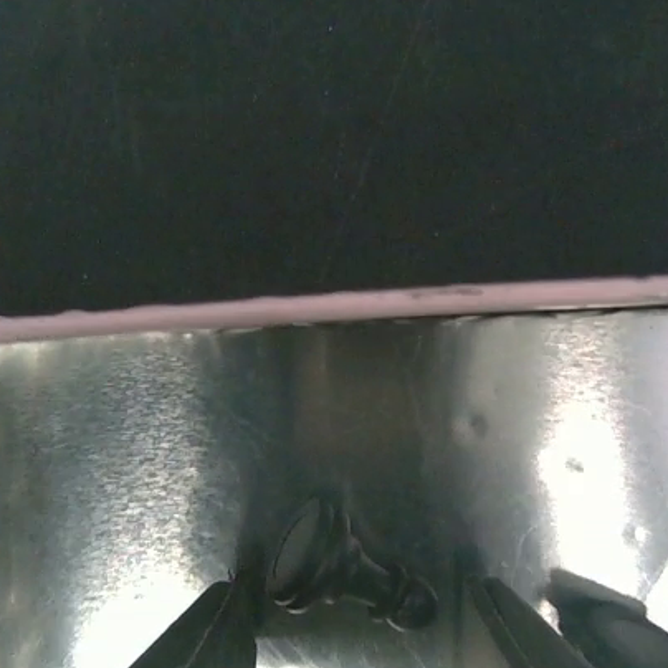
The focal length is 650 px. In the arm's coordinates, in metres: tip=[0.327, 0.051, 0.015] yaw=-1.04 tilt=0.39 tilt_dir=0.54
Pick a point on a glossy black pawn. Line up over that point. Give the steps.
Glossy black pawn: at (321, 566)
Where the gripper would land: (357, 603)
Error right in the image: about -0.006 m
Error up in the image: about 0.006 m
Image right, in the arm's axes = (cos(yaw), sin(yaw)) = (cos(-1.04), sin(-1.04)) = (0.506, -0.862)
Image up, in the arm's axes = (-sin(yaw), cos(yaw)) = (0.862, 0.506)
Move = error right * image right + error up * image up = -0.006 * (0.506, -0.862) + 0.006 * (0.862, 0.506) = (0.002, 0.008) m
Target = tip + move = (0.327, 0.051) + (0.002, 0.008) = (0.329, 0.059) m
Distance to move = sqrt(0.002^2 + 0.008^2) = 0.008 m
Lined up already (within 0.02 m)? 0.008 < 0.02, so yes
